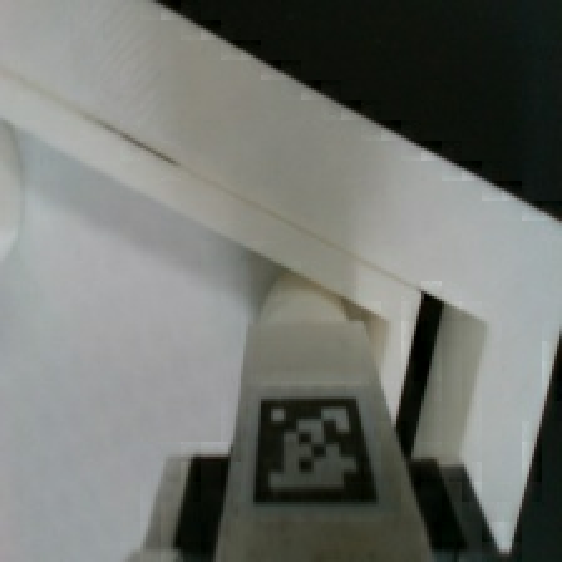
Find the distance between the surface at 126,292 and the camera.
The depth is 14 centimeters.
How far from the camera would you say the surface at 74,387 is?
It's roughly 14 centimeters from the lens.
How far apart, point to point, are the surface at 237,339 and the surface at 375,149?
About 6 centimeters, straight-line.
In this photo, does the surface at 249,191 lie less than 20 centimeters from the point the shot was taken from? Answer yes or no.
Yes.
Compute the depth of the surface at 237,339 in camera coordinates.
It's about 14 centimeters away.
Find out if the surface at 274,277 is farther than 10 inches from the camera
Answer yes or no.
No.
